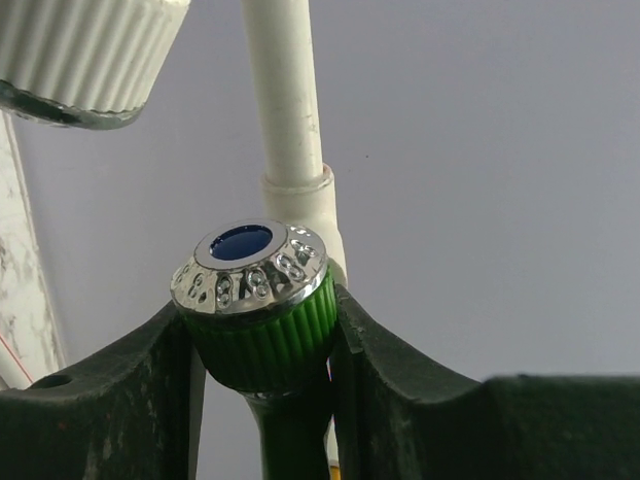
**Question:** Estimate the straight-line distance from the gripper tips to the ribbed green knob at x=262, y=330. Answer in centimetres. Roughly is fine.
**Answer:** Approx. 5 cm.

